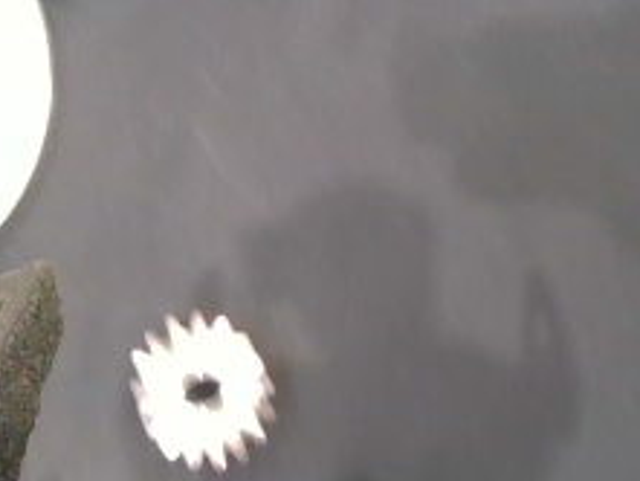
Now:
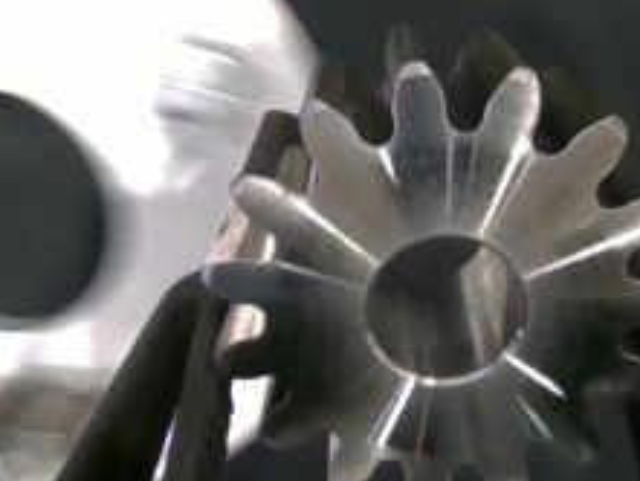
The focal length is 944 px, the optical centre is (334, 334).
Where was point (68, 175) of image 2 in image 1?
out of view
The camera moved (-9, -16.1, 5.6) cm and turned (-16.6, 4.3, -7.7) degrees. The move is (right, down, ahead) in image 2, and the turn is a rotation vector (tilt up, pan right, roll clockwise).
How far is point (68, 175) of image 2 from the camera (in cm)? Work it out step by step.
In image 1: out of view, so can't triangulate
Depth ≈ 19.1 cm
